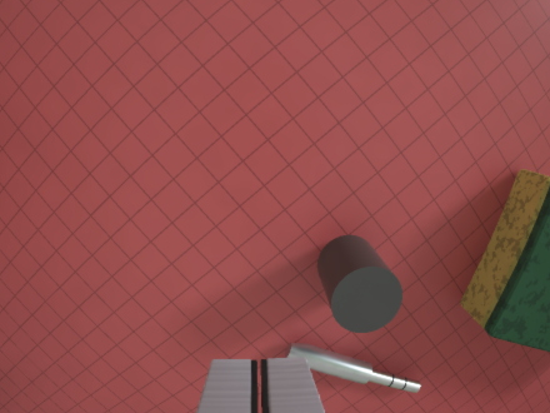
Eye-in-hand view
Prompt: need distance point (178, 408) to the plug at (349, 367)
Report lengths in m. Round it. Just the number.
Response: 0.09

Prompt: Which is the closer of the two, the cylinder at (358, 284) or the plug at (349, 367)?
Response: cylinder

Prompt: What is the depth value of point (178, 408) in m? Round it. Just the number.
Response: 0.18

